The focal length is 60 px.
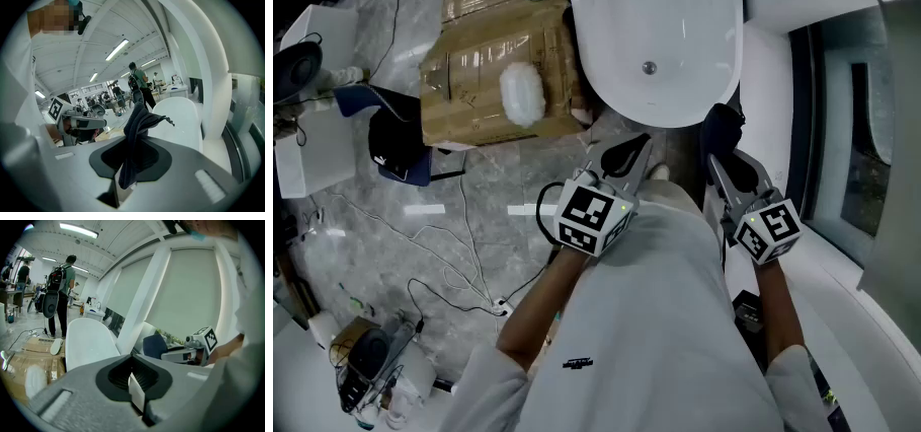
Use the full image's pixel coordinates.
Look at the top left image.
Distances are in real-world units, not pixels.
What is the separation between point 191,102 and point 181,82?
98.7cm

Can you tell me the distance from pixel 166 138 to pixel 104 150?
3.606 ft

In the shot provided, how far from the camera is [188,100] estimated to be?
0.747 meters

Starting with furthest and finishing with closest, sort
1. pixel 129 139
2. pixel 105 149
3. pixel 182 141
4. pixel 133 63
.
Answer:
pixel 133 63 > pixel 182 141 > pixel 129 139 > pixel 105 149

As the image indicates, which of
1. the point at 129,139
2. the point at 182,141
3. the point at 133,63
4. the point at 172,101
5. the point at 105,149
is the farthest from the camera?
the point at 133,63

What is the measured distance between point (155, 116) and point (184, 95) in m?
1.504

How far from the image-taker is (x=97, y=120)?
174mm

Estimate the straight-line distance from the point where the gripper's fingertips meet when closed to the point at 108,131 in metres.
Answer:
0.762

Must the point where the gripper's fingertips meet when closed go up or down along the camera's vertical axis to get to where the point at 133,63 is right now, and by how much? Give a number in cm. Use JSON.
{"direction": "up", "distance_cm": 108.0}

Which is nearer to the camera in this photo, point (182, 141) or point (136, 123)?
point (136, 123)

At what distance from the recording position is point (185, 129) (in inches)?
29.33

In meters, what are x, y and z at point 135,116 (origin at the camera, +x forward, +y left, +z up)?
(0.104, -0.005, -0.019)

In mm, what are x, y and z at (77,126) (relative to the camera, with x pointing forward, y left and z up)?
(146, 165, -64)

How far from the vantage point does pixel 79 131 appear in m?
0.163

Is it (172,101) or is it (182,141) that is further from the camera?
(172,101)

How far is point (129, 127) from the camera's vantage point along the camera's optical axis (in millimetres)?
99

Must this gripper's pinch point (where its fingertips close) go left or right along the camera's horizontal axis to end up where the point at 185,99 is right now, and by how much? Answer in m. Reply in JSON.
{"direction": "right", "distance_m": 0.820}

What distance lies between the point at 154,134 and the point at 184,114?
555mm

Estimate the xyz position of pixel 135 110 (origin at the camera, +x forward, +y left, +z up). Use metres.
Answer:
(0.109, -0.004, -0.008)

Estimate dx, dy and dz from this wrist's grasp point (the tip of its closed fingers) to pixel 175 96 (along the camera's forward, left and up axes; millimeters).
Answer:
(1158, -970, 255)

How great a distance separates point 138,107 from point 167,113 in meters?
1.068

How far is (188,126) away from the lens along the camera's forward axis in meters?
0.701

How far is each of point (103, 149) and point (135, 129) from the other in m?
0.054

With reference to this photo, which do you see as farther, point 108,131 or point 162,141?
point 108,131

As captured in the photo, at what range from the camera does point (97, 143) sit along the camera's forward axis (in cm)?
7.5

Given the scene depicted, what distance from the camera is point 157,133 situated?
811 mm

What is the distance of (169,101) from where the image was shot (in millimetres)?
995
